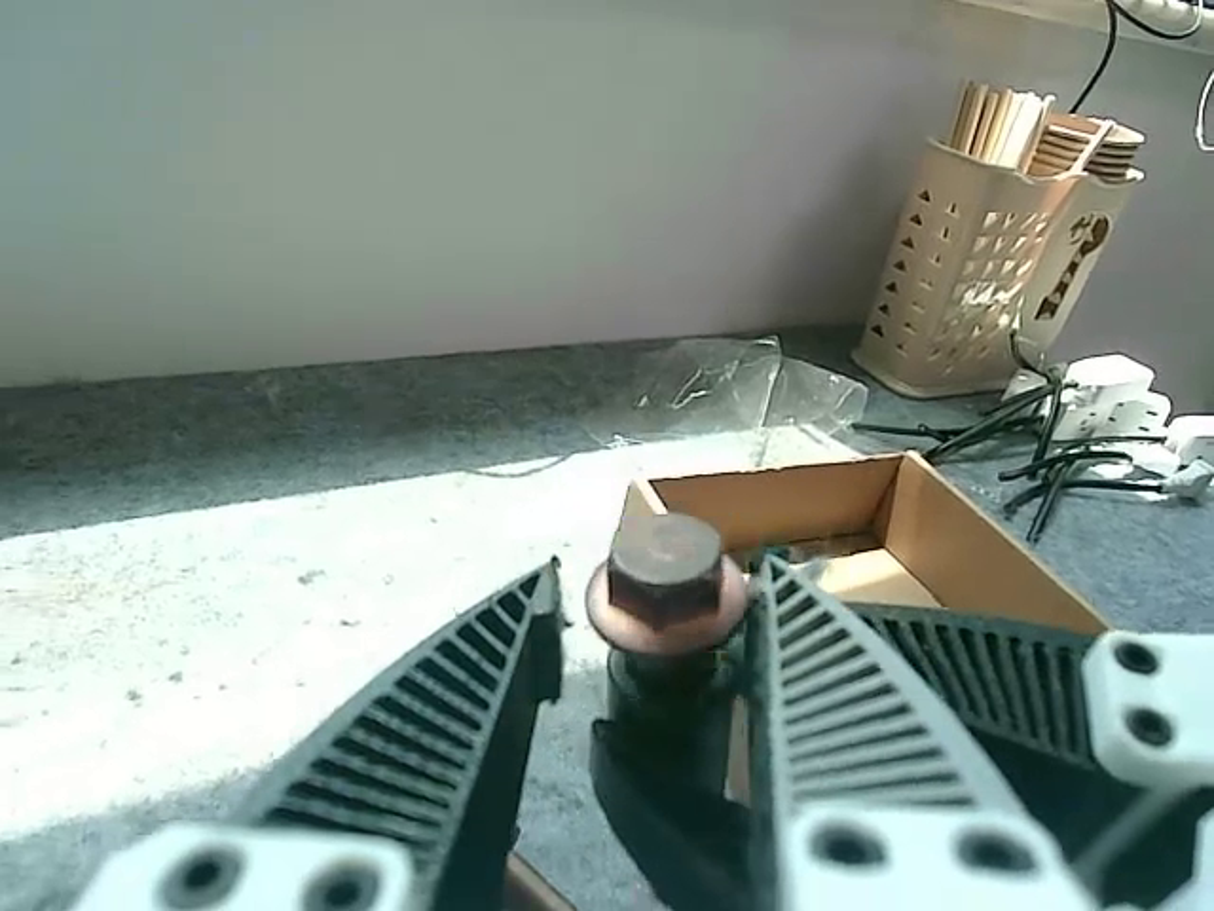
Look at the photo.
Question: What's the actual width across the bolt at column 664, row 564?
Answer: 1.6 centimetres.

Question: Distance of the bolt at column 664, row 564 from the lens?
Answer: 11.7 centimetres.

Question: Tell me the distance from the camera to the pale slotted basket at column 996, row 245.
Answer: 54.0 centimetres.

